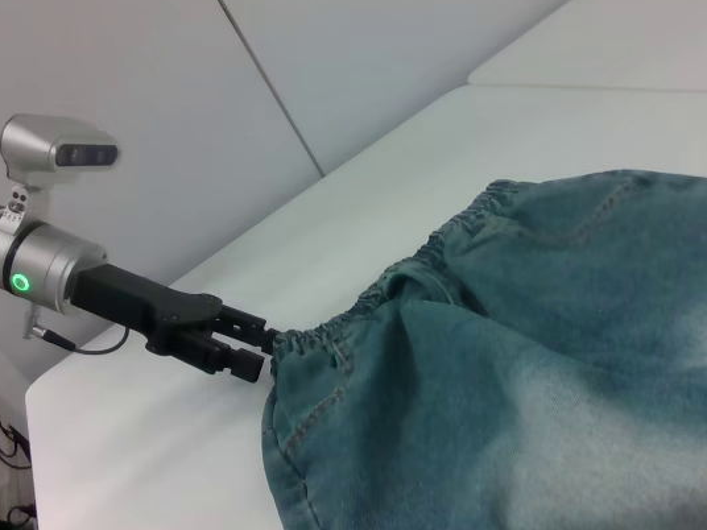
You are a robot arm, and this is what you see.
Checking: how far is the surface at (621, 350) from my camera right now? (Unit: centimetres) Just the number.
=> 40.5
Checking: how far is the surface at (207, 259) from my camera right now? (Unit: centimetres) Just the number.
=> 88.7
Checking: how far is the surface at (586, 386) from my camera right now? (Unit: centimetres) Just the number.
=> 37.9
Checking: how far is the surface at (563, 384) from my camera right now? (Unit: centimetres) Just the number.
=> 38.4
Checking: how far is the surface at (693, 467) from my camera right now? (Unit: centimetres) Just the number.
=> 32.4
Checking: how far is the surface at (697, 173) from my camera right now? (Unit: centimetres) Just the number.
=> 52.3
